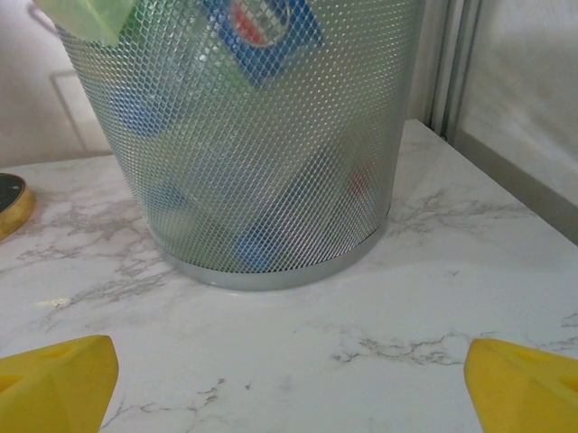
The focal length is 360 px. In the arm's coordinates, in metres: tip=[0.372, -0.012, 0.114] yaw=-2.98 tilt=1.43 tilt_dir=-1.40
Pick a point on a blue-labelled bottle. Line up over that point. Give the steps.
Blue-labelled bottle: pixel (266, 23)
Going straight down, the gripper lands: below the picture
Error right in the picture ≈ -0.005 m
Error up in the picture ≈ 0.107 m
Picture right, in the arm's axes = (cos(yaw), sin(yaw)) = (cos(-2.98), sin(-2.98)) = (-0.987, -0.161)
Picture up, in the arm's axes = (-sin(yaw), cos(yaw)) = (0.161, -0.987)
Move = error right × picture right + error up × picture up = -0.005 × (-0.987, -0.161) + 0.107 × (0.161, -0.987) = (0.022, -0.105) m
New position = tip + move = (0.372, -0.012) + (0.022, -0.105) = (0.394, -0.117) m
Distance to move = √(0.022² + (-0.105)²) = 0.107 m
Already lined up (within 0.02 m)? 0.107 ≥ 0.02, so no
